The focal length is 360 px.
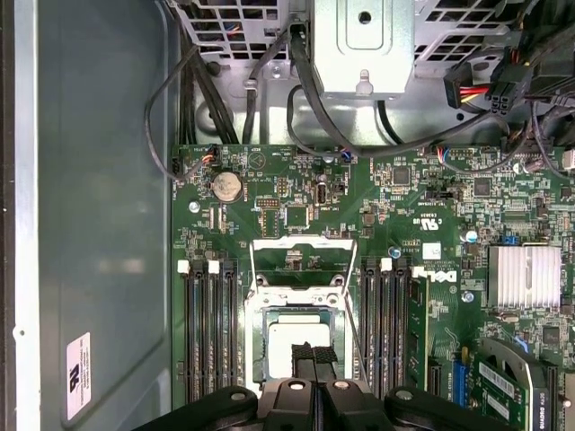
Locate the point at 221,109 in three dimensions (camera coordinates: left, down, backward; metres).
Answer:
(0.048, -0.081, -0.259)

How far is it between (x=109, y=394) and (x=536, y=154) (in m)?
0.302

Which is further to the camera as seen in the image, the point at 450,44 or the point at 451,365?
the point at 451,365

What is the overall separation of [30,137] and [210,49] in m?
0.166

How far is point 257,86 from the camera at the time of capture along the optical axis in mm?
263

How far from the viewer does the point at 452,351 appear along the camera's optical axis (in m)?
0.254

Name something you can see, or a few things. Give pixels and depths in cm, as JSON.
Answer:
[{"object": "cpu cover", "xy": [301, 240], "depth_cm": 24.8}, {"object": "silver heat sink", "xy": [526, 274], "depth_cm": 24.3}, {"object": "case wall", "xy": [99, 224], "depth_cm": 16.1}]

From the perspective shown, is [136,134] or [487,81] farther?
[487,81]

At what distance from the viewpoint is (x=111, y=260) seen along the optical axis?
173 millimetres

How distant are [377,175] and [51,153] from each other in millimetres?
195

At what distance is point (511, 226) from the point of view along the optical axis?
25.2 cm

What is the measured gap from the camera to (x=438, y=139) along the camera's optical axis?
0.239 m

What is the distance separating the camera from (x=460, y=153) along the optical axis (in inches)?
9.91

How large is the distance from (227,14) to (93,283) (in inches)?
6.26

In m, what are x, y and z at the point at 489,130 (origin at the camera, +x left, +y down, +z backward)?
(-0.152, -0.068, -0.265)

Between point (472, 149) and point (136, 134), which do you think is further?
point (472, 149)

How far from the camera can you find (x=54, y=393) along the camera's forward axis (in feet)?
0.416

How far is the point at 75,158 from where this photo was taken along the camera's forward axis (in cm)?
14.2
